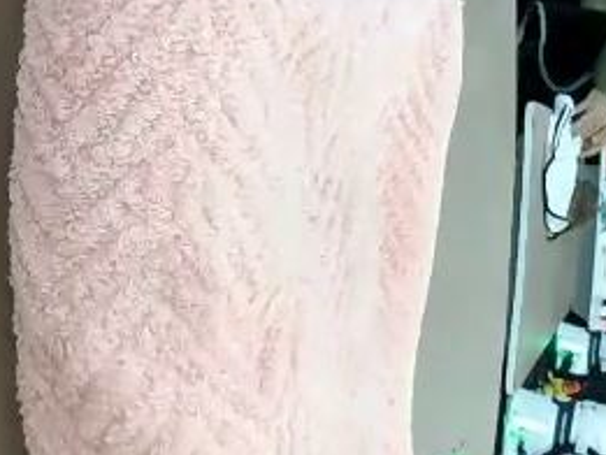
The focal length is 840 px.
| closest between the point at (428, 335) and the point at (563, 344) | the point at (428, 335) |
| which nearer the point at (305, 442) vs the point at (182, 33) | the point at (182, 33) |
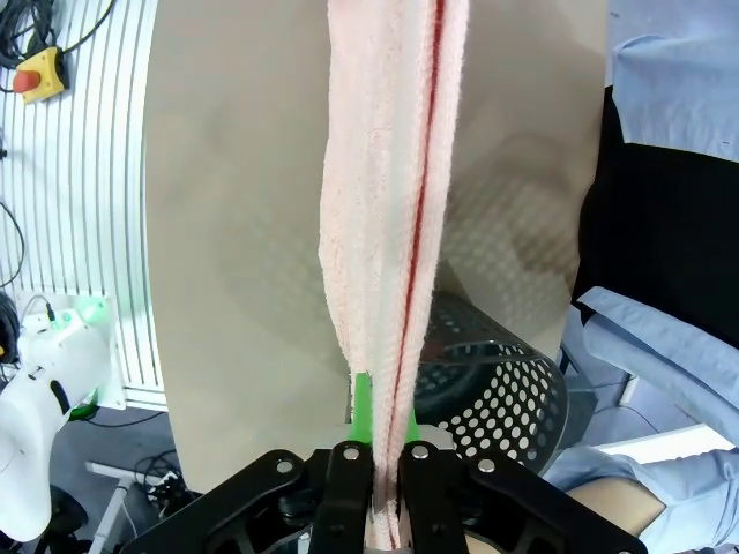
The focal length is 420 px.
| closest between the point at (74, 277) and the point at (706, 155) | the point at (706, 155) |
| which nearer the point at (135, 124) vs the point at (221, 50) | the point at (221, 50) |
